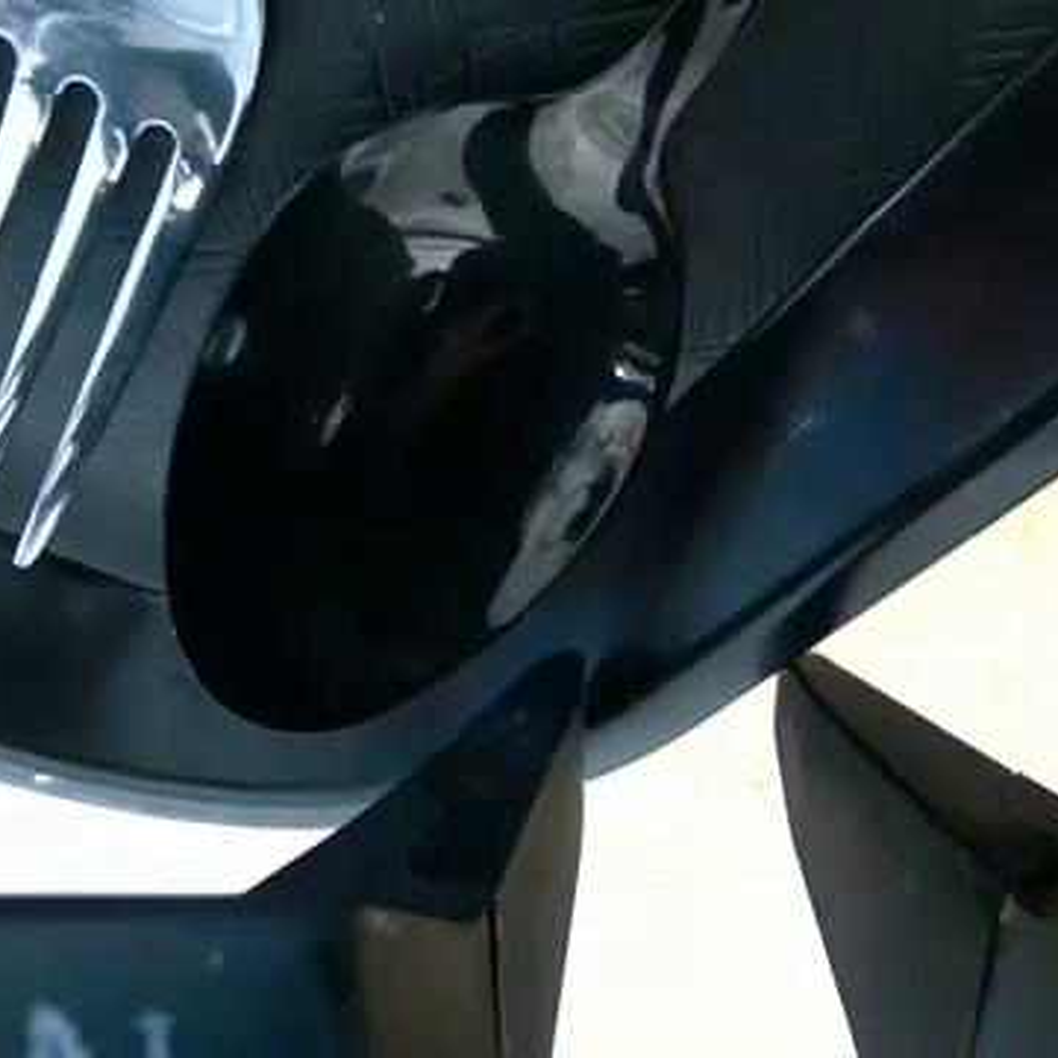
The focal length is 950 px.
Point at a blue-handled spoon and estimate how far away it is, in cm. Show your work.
Position in the image: (427, 442)
Endpoints: (254, 247), (645, 430)
Span in the image = √((645 - 254)² + (430 - 247)²) = 432 px
True span ≈ 4.6 cm
Depth = focal length · true span / span in the image = 950 · 4.6 / 432 = 10.1 cm
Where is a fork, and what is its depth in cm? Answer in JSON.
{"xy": [166, 54], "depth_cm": 8.2}
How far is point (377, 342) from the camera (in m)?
0.106
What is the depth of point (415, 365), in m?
0.107
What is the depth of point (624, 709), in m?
0.104
